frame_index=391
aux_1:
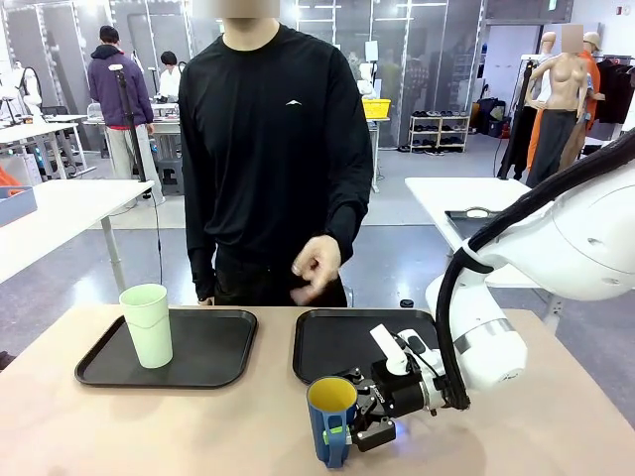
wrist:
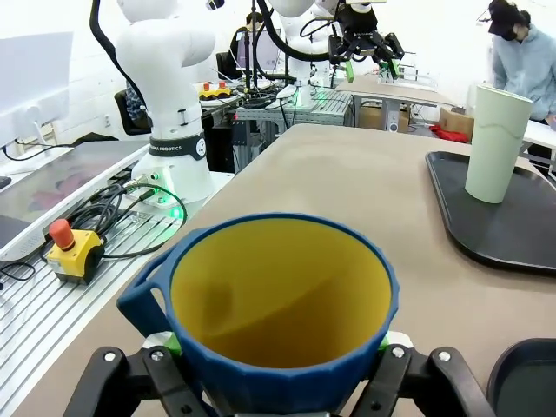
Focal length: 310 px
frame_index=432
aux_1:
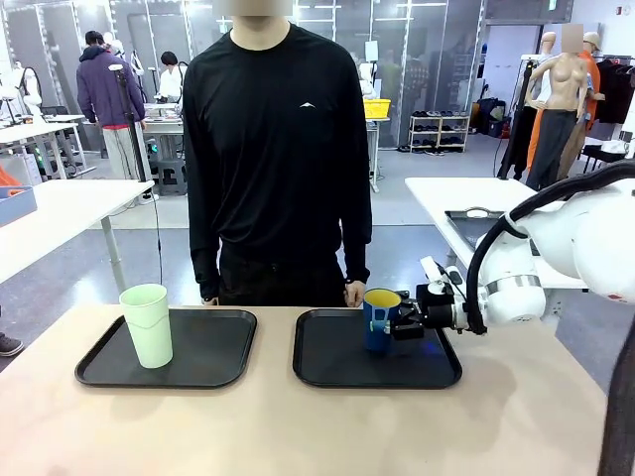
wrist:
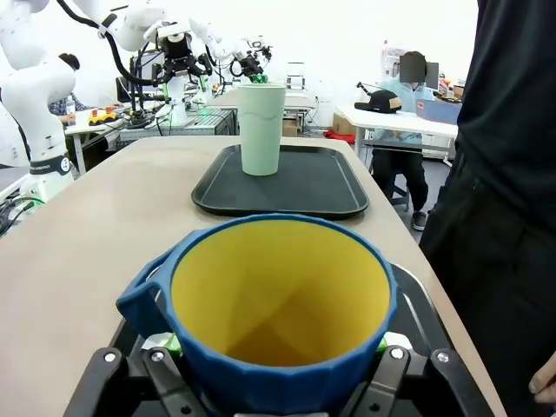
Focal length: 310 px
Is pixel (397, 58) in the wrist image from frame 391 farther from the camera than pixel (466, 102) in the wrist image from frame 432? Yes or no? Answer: yes
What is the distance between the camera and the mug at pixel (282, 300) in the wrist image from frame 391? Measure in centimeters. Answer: around 14 cm
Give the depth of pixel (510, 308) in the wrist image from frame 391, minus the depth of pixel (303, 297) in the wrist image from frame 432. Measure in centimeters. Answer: 8 cm
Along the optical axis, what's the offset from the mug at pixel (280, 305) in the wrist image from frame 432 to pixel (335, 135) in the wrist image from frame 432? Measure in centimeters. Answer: around 416 cm
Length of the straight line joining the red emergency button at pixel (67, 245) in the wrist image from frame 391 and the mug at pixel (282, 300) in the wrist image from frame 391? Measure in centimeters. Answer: around 44 cm
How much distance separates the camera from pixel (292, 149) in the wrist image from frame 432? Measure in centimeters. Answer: around 72 cm
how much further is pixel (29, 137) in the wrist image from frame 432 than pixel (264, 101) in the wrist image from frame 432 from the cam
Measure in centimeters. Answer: around 11 cm
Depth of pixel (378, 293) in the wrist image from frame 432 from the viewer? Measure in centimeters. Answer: around 10 cm
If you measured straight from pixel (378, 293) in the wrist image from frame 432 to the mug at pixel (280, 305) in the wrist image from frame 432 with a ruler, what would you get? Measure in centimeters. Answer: around 6 cm
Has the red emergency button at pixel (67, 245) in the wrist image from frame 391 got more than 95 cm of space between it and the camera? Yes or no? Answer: no
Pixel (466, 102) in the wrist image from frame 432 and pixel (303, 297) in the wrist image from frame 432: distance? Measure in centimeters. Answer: around 41 cm
